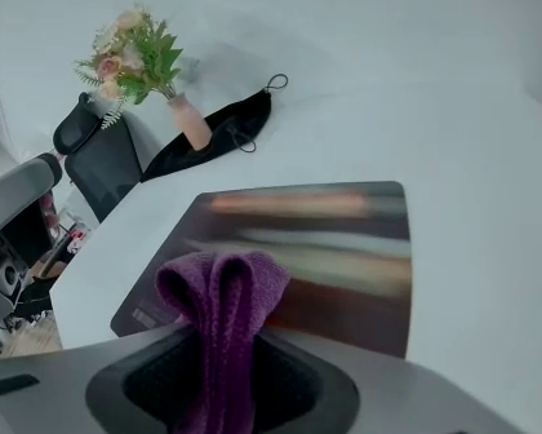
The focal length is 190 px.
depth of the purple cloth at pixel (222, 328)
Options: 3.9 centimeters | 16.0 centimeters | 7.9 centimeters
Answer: 7.9 centimeters
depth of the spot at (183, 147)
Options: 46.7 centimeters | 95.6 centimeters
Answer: 46.7 centimeters
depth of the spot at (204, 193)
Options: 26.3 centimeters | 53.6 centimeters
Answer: 26.3 centimeters
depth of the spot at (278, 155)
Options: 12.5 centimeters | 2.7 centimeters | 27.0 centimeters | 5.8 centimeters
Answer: 27.0 centimeters
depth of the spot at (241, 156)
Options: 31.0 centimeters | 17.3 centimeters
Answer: 31.0 centimeters
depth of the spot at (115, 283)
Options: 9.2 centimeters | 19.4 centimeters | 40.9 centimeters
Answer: 19.4 centimeters
